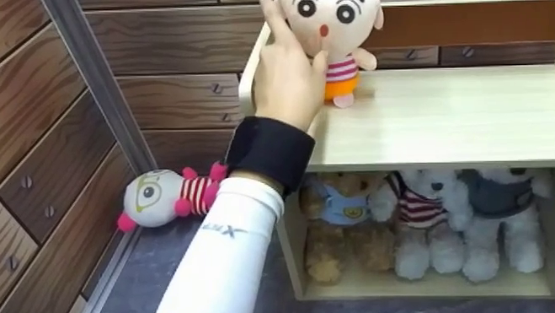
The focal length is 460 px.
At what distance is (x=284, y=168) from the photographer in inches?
16.09

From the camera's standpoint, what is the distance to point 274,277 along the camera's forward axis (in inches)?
31.10

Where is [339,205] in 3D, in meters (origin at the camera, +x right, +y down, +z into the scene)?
(0.097, 0.077, 0.714)

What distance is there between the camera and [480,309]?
0.659m

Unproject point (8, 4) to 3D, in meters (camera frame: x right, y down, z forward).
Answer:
(-0.374, -0.216, 0.723)

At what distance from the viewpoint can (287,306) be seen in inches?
28.85

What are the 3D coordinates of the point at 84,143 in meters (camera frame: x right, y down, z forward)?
(-0.333, -0.025, 0.882)

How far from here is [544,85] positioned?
567mm

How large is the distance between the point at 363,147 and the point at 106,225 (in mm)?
595

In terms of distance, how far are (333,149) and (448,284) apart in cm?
32.1

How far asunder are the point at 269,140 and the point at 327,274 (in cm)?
37.5

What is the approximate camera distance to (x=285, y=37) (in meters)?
0.468

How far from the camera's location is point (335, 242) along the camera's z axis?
73.4 cm

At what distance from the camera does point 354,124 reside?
57.2 centimetres

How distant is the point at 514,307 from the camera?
648 mm
